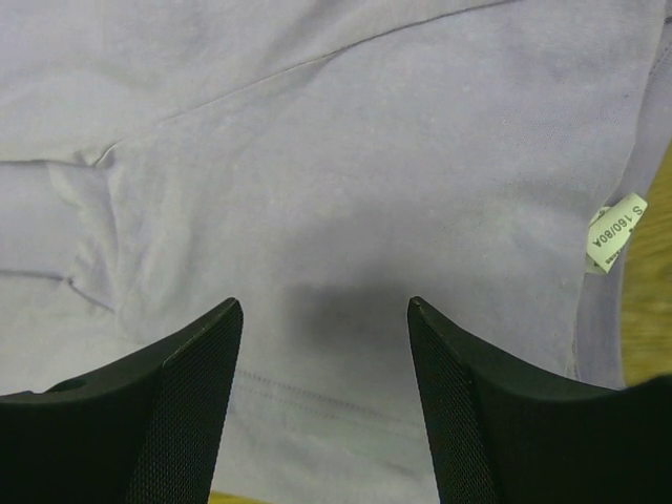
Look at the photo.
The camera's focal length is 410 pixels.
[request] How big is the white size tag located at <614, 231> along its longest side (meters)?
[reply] 0.032
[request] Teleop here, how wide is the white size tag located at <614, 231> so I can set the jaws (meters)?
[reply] 0.015
